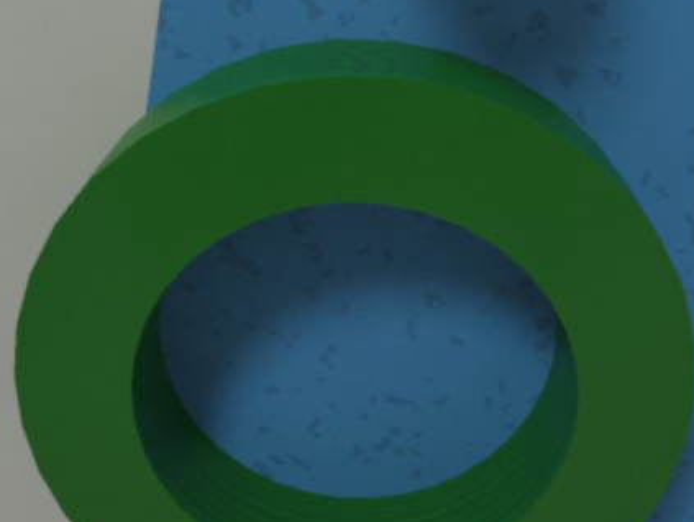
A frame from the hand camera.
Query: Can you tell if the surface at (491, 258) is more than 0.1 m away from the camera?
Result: yes
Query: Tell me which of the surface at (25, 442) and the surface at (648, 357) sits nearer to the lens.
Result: It's the surface at (648, 357).
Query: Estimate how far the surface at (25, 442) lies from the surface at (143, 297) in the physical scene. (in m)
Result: roughly 0.062 m
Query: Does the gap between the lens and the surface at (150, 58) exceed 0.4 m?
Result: no
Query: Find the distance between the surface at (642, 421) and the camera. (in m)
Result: Roughly 0.167 m from the viewpoint.
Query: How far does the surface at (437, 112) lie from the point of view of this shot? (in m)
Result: The depth is 0.146 m.
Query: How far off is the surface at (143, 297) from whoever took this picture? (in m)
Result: I'd estimate 0.160 m.
